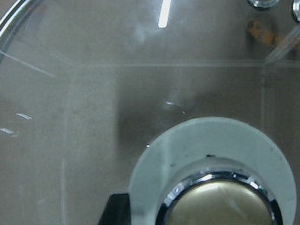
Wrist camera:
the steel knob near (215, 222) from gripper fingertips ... 24 mm
